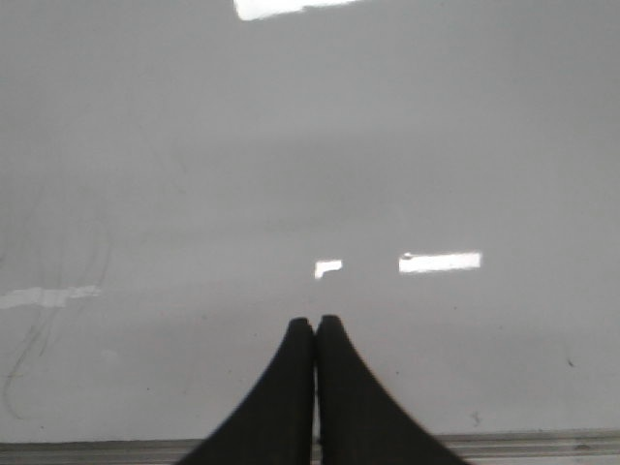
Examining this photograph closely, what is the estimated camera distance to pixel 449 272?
0.18 meters

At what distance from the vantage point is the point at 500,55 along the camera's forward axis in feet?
0.58

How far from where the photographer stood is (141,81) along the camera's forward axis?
0.19 m

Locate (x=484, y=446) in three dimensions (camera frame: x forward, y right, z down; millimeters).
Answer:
(177, 63, 83)

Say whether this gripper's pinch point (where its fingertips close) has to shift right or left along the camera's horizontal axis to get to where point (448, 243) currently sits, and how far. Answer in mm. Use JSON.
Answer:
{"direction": "right", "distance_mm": 50}

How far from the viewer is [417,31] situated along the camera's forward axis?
180mm

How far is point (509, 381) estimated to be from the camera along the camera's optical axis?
17.8 centimetres

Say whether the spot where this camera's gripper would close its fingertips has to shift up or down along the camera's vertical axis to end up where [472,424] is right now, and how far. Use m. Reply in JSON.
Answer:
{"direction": "down", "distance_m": 0.044}

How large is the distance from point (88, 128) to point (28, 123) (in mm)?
26

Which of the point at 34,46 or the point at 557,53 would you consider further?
the point at 34,46

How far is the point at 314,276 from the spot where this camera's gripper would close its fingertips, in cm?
7.0

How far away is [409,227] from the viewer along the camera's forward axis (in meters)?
0.18

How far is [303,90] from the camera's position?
0.18 meters

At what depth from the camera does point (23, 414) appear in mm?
199

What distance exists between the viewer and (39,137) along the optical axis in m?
0.20

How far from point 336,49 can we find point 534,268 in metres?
0.11

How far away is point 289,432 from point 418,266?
123 millimetres

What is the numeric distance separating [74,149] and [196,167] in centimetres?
5.2

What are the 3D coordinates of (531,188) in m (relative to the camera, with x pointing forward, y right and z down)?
(0.177, 0.081, -0.013)

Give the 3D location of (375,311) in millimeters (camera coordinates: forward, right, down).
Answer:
(184, 24, 35)

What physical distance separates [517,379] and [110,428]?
161 millimetres

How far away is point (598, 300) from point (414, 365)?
0.07 meters

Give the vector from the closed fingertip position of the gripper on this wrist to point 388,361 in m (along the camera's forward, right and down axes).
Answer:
(0.066, 0.028, 0.022)
